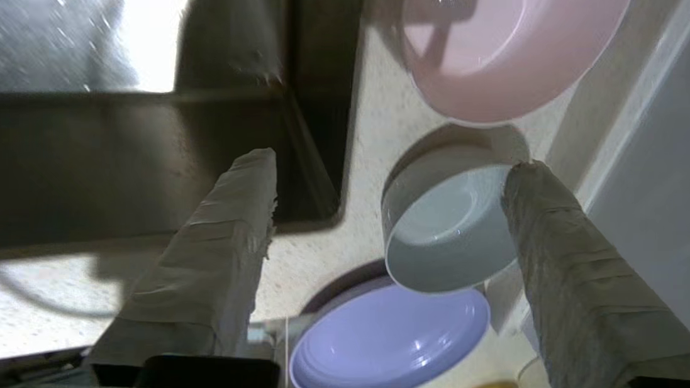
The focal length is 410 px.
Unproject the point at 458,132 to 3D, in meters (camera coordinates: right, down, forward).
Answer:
(0.078, -0.042, 0.277)

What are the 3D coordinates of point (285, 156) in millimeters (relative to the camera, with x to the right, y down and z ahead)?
(-53, -34, 367)

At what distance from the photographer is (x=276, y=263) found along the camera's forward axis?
0.320m

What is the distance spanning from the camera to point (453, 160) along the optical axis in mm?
270

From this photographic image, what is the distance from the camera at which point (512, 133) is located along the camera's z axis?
289mm

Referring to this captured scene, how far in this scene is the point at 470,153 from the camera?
0.274m

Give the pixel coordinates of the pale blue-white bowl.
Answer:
[445, 238]

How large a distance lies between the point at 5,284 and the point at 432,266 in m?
0.304

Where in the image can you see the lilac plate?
(383, 345)

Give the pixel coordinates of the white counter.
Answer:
[320, 249]

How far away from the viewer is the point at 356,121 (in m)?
0.258

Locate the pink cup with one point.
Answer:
(501, 36)

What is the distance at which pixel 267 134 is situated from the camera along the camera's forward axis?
15.55 inches

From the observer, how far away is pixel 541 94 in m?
0.224

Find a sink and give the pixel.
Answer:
[106, 163]

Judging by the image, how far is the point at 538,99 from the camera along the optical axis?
0.736ft

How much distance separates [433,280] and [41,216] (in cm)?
29.6

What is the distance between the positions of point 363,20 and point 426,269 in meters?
0.193

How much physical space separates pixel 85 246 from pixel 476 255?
29.1 cm
